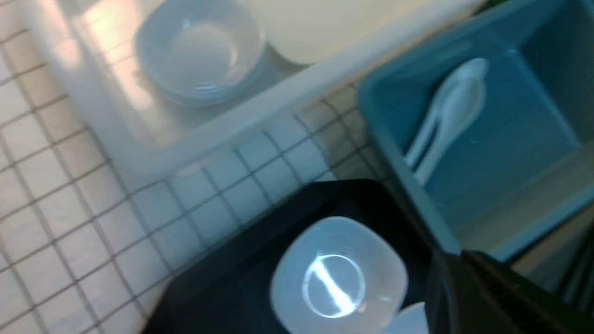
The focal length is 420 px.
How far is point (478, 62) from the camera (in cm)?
50.5
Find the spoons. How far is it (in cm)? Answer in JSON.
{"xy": [445, 115], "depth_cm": 50.3}
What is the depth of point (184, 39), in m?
0.46
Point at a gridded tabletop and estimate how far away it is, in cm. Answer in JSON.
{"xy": [69, 209], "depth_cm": 42.8}
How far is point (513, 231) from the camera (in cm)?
41.1
